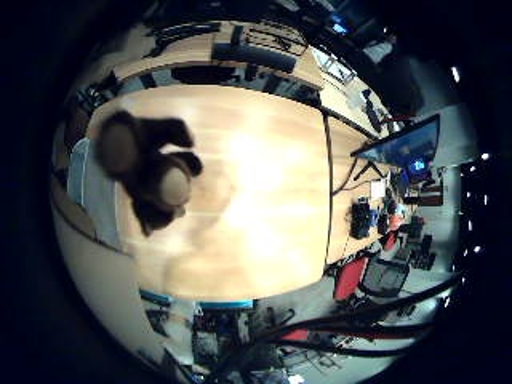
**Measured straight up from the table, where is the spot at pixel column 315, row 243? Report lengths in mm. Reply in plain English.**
It's 0 millimetres up.

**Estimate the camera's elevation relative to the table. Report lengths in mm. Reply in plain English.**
It's 346 millimetres up.

